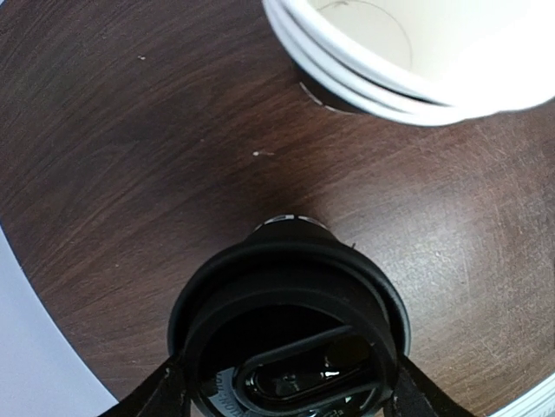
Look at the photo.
How far off is the surface at (85, 278) from the surface at (520, 177) (m)?
=> 0.383
what depth is the surface at (238, 157) at
I need it in m.
=> 0.188
How far apart are the surface at (504, 327) and the surface at (225, 252) in real space, point to point (m)?
=> 0.289
How far into the scene is the surface at (85, 278), counting from the camera (m)?
=> 0.215
distance camera the surface at (69, 340)
I need it in m.
=> 0.237
What's the straight distance from the surface at (238, 157) over to the surface at (69, 340) (m)?
=> 0.269
